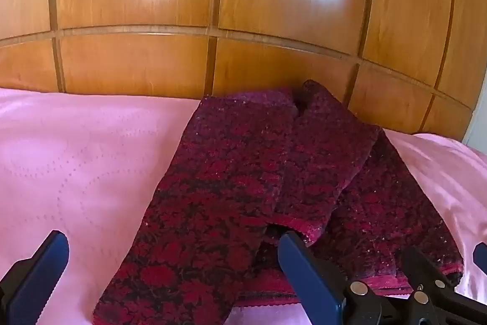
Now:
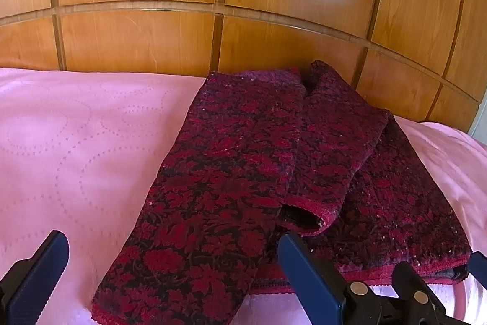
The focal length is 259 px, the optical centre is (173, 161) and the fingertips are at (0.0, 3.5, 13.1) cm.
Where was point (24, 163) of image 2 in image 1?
[27, 184]
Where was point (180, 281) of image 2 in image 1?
[173, 294]
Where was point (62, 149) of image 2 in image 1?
[63, 171]
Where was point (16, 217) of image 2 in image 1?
[21, 236]
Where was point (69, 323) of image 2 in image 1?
out of view
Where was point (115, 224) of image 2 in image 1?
[114, 242]
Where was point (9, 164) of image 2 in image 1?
[13, 184]
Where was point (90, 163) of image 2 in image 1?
[90, 186]
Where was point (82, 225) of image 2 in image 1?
[84, 243]
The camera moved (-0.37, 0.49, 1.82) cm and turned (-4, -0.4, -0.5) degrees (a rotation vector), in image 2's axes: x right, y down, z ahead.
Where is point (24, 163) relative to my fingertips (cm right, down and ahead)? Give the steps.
Same point in image 1: (27, 184)
Lens distortion: too large to triangulate
Depth by eye: about 28.4 cm
Right of the camera: about -18.6 cm
Down from the camera: about 0.3 cm
From the fingertips = (right, down, depth) - fingertips = (-18.6, 0.3, 28.4) - (0.0, 3.5, 13.1) = (-18.6, -3.2, 15.3) cm
Between the fingers? no
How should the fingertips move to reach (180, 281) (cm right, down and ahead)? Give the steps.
Same point in image 1: (173, 294)
Lens distortion: too large to triangulate
Depth by eye: about 12.8 cm
Right of the camera: about 0.4 cm
Down from the camera: about 6.4 cm
From the fingertips = (right, down, depth) - fingertips = (0.4, 6.4, 12.8) - (0.0, 3.5, 13.1) = (0.4, 2.9, -0.3) cm
Between the fingers? no
